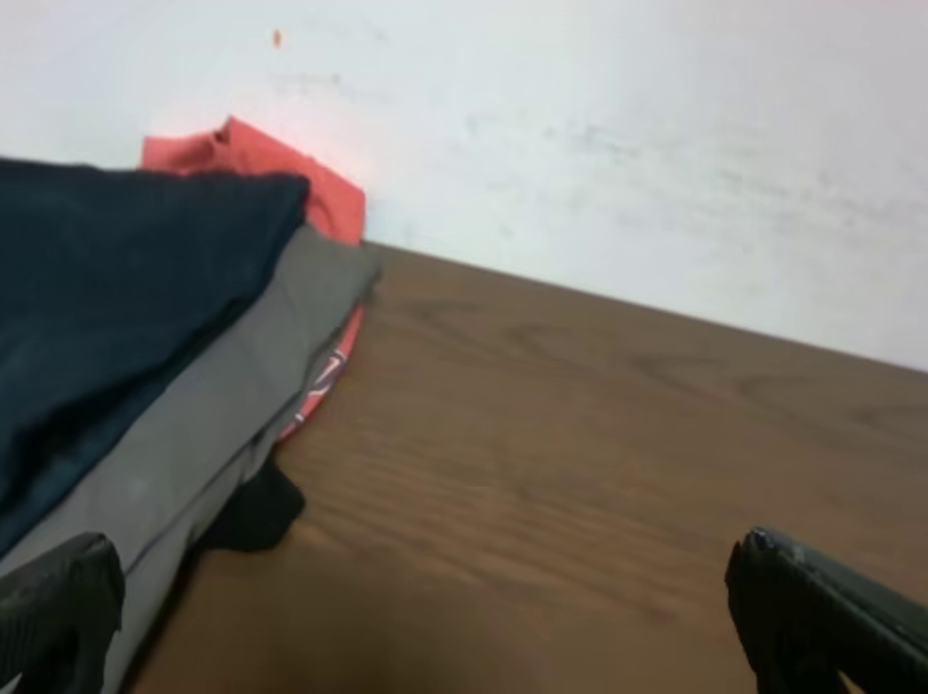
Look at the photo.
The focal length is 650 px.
Query: Placing a thin print of this photo face up on a lightbox and looking down, which side would the navy garment at pixel [12, 292] appear on: right or left?
Result: left
Query: Is it true that the part of the navy garment at pixel [12, 292] is anywhere but the right half of the image?
Result: yes
